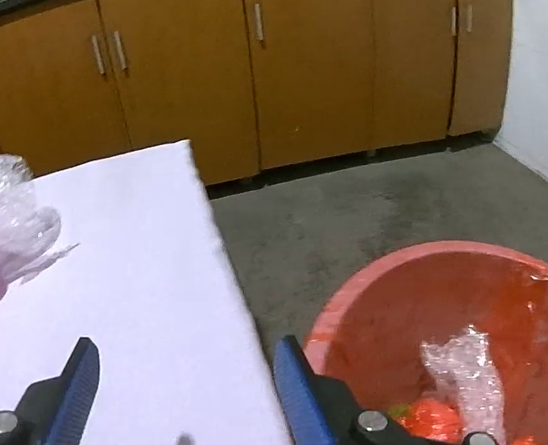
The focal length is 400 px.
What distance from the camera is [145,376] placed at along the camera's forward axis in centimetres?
20.1

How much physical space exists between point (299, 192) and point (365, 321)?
1.03 meters

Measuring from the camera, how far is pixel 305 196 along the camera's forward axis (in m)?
1.27

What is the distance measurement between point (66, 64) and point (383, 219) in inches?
39.28

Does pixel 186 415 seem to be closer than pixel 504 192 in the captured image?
Yes

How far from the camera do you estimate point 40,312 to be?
9.60 inches

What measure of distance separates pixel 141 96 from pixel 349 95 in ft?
2.14

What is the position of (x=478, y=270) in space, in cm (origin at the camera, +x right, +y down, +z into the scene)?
(18.0, 3.7, 30.6)

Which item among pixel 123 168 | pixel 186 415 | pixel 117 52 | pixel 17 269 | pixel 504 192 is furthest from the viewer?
pixel 504 192

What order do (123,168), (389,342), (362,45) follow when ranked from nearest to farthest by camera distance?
1. (389,342)
2. (123,168)
3. (362,45)

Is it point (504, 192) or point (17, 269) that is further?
point (504, 192)

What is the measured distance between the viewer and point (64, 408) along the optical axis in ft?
0.23

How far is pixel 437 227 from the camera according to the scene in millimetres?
1134

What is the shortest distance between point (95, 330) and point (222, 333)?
0.287 feet

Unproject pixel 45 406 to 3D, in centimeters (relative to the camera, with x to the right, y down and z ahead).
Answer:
(-4.8, 4.0, 6.8)

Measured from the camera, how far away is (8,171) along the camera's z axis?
0.913 feet

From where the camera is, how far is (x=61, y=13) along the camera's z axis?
0.79m

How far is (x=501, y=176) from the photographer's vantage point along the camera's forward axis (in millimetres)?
1374

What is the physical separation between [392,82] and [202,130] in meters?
0.67

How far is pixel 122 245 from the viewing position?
296mm

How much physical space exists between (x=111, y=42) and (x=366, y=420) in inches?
41.36

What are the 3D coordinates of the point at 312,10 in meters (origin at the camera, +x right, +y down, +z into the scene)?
(0.140, -0.612, 1.027)

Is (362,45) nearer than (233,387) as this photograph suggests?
No
